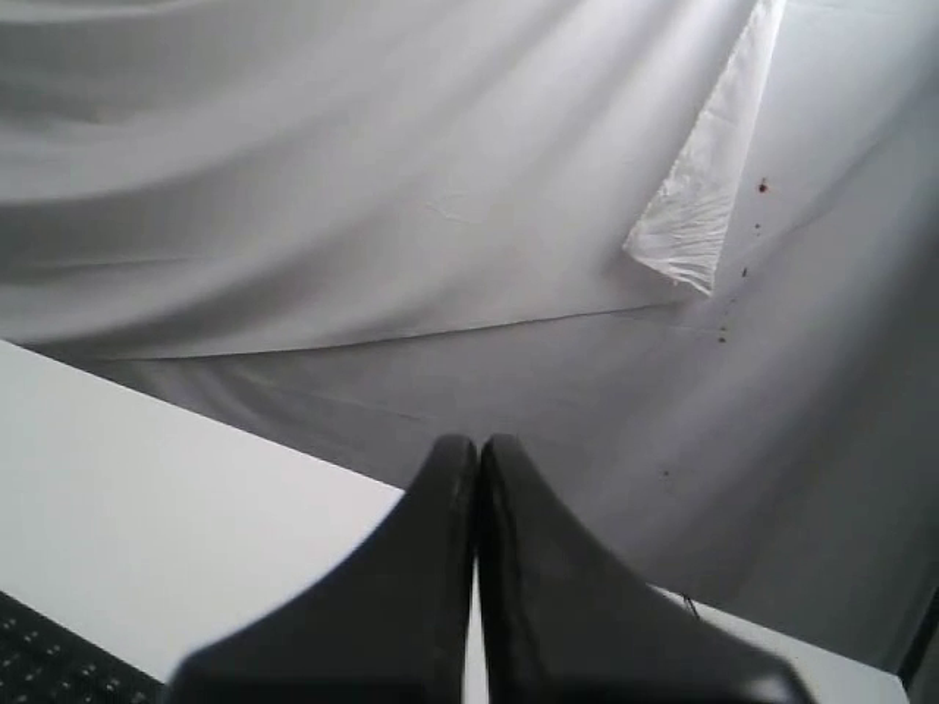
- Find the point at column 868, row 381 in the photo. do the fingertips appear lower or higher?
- lower
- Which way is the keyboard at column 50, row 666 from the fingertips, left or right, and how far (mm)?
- left: 248 millimeters
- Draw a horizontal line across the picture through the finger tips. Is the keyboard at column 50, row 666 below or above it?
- below
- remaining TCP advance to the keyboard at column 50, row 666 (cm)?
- 23.8 centimeters
